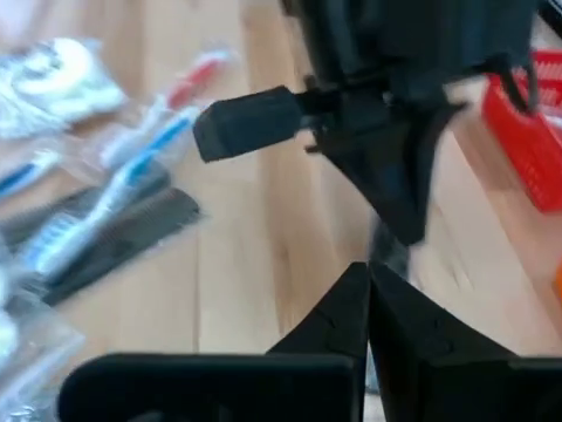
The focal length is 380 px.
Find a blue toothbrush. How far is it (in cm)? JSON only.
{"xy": [64, 236], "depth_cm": 21.4}
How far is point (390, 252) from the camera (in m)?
0.26
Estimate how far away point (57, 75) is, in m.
0.27
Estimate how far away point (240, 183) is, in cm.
27.2
